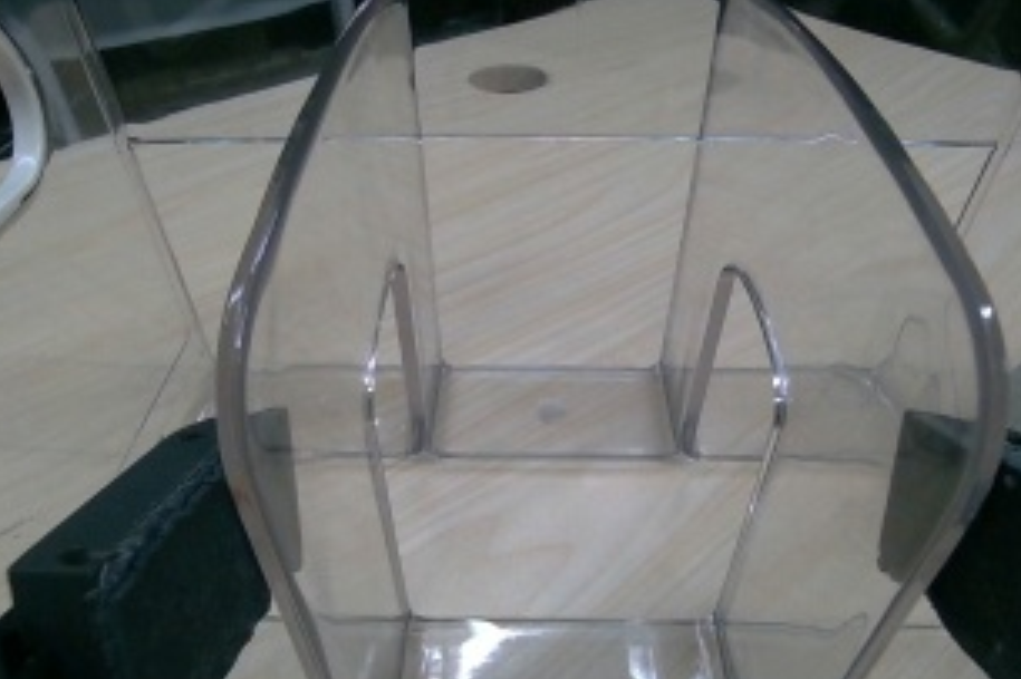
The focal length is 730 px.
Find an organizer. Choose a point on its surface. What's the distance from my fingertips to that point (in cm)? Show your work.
Where the fingertips would meet: at (588, 443), depth ~ 11.4 cm
Organizer: at (607, 306), depth ~ 28.5 cm
Ahead = object depth - fingertip depth = 28.5 - 11.4 = 17.1 cm
Right of the fingertips ~ 2.2 cm
Down from the fingertips ~ -4.2 cm
Distance = sqrt(ahead**2 + right**2 + down**2) = sqrt(17.1**2 + 2.2**2 + (-4.2)**2) = 17.7 cm
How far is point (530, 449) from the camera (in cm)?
23.0
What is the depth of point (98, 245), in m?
0.320
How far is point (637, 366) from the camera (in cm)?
25.8
